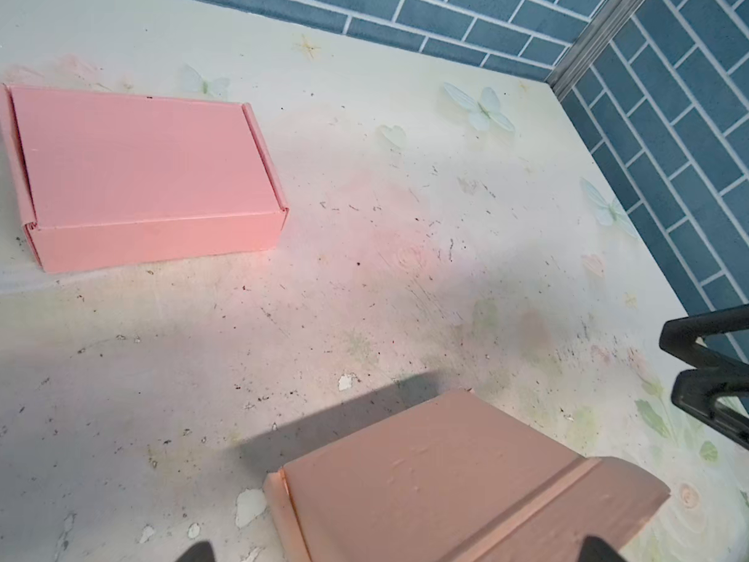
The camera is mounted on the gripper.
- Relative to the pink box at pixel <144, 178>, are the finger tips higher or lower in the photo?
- In the photo, the finger tips appear lower than the pink box at pixel <144, 178>.
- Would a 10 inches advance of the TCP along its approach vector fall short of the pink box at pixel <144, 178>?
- no
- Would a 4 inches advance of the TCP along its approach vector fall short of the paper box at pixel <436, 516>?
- no
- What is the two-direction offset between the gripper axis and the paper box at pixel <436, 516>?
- It's 0.9 inches right and 3.2 inches down in the gripper's frame.
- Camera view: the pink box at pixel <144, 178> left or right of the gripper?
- Easy: left.
